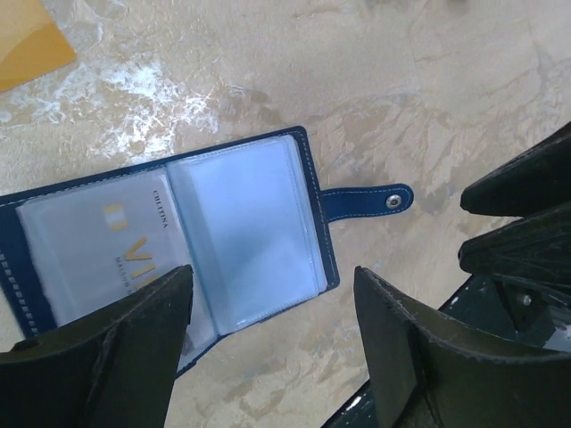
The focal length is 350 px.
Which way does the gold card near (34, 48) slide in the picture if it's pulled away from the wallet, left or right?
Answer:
left
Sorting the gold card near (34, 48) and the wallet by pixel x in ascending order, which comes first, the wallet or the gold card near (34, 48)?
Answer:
the gold card
